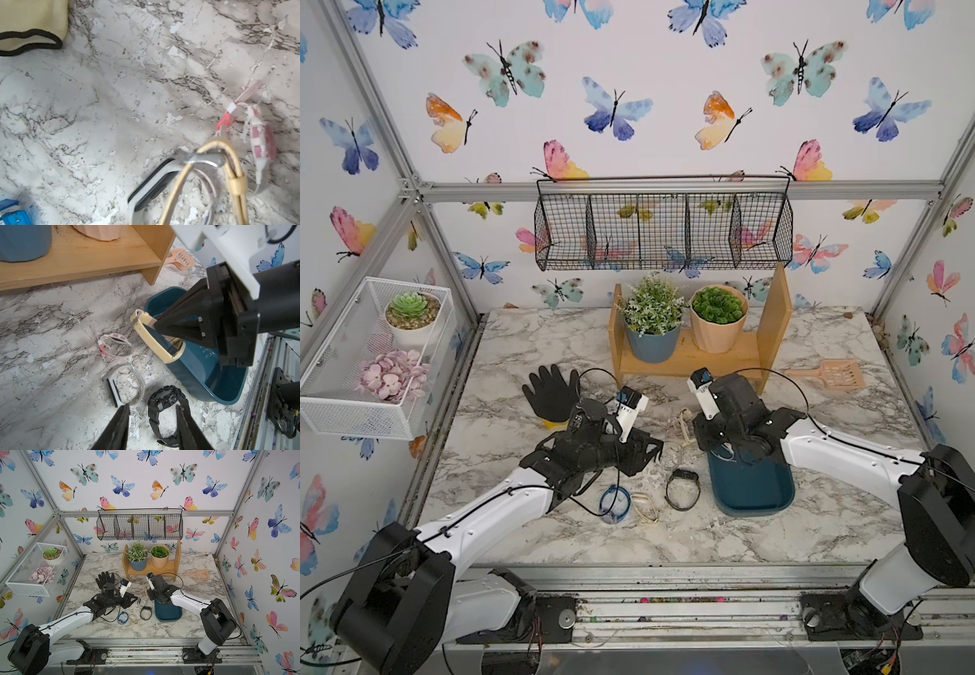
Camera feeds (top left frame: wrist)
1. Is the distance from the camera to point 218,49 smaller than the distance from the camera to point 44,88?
yes
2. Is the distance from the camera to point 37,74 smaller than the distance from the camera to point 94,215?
no
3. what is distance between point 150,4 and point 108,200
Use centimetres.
17.3cm
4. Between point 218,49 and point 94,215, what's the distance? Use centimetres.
16.7cm
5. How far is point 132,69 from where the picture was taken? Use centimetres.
25.4cm
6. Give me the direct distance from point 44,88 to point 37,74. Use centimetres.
1.7cm
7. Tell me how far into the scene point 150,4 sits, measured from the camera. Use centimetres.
26.2cm
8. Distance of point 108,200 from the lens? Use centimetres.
23.4cm
